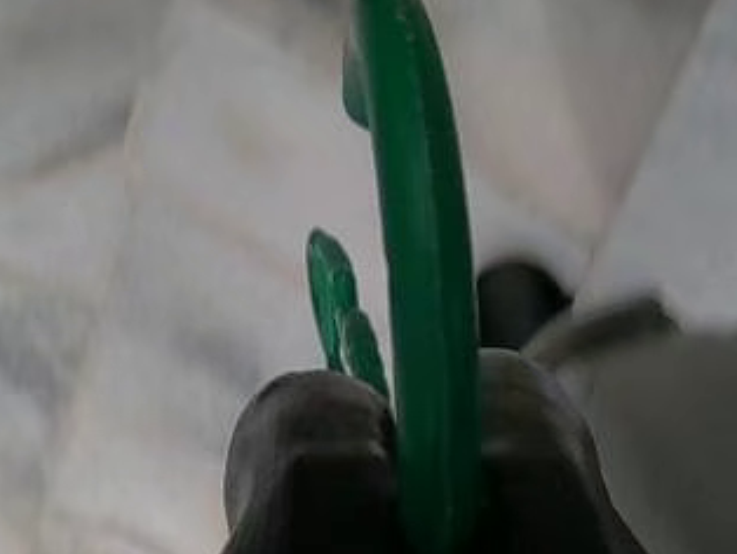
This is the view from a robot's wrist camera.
How much further from the camera does the spot at pixel (198, 139) appear to be than the spot at pixel (414, 146) (inches)? No need to be exact. Number only.
22
I'd like the distance from the camera to the spot at pixel (303, 184). I need it in inches. No need to be exact. Number only.
25
Can you measure the spot at pixel (414, 146) to the spot at pixel (273, 268) (inches)? No need to be exact. Number only.
22
Now find how far the spot at pixel (149, 346) is from the spot at pixel (207, 376). I need it in inches. No need to be exact. Number only.
2
What's the depth of the spot at pixel (90, 212) in this frame (inches)? No need to be exact. Number only.
25
Quick one: depth of the spot at pixel (149, 346) (inches)? No need to be exact. Number only.
25
What's the depth of the spot at pixel (273, 268) in this frame (inches)? No need to be exact. Number only.
25
Tell me the distance from the camera to the spot at pixel (207, 376). I need it in inches. No need to be exact. Number only.
25
